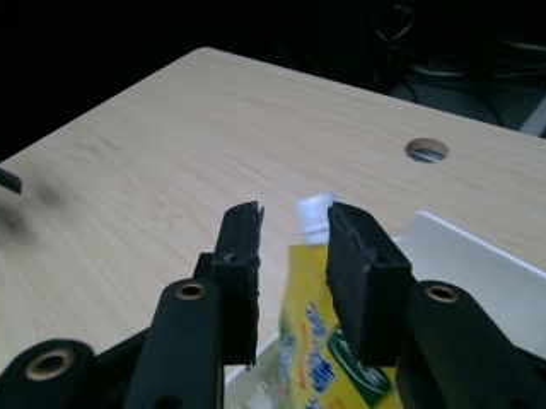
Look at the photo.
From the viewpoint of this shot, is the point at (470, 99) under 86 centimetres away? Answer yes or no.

No

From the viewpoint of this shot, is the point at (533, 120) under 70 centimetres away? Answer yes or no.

No

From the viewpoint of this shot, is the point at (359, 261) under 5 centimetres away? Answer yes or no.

No

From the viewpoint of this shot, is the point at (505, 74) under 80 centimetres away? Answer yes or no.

No

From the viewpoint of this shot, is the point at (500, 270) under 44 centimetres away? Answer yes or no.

Yes

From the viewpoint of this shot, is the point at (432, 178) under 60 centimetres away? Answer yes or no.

Yes

